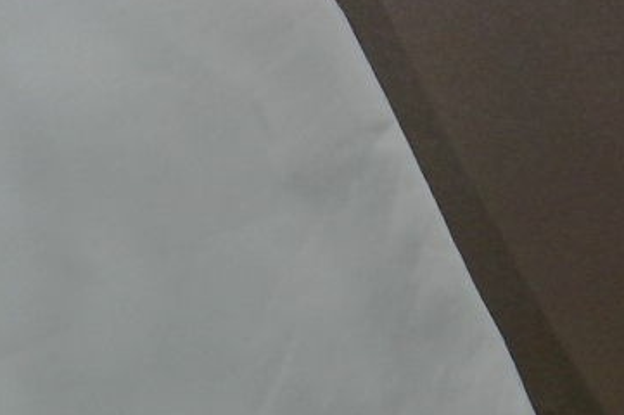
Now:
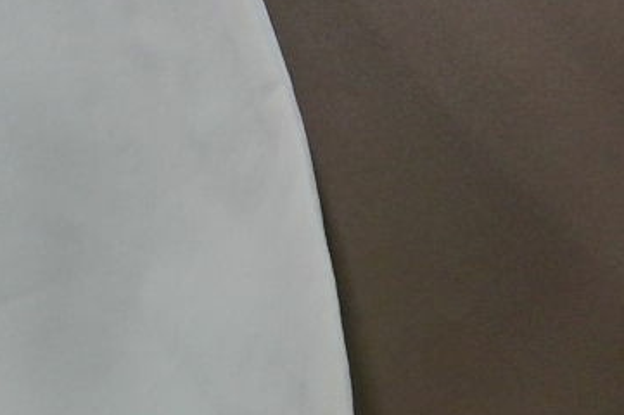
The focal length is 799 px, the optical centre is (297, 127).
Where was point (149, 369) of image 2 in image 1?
out of view
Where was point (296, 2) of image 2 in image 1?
[366, 22]
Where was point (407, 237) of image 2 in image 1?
[495, 305]
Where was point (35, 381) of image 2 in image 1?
out of view
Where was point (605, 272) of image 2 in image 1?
out of view
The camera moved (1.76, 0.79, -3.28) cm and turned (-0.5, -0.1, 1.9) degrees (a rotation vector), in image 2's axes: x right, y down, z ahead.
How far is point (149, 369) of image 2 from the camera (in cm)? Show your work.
Same point in image 1: out of view, so can't triangulate
Depth by eye: about 22.5 cm
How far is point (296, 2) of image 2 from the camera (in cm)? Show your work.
Same point in image 1: (366, 22)
Lens distortion: small
Without the rotation = (366, 22) rotated by (0.5, 0.1, -1.9) degrees = (364, 13)
Parallax in x = 364 - 296 = 68 px
Pixels from centre = 364 - 297 = 67 px
Depth = (focal length * move right - pixels from centre * move ahead) / parallax = (799 * 1.76 - 67 * (-3.28)) / 68 = (1406.24 - (-219.76)) / 68 = 1626 / 68 = 23.9 cm
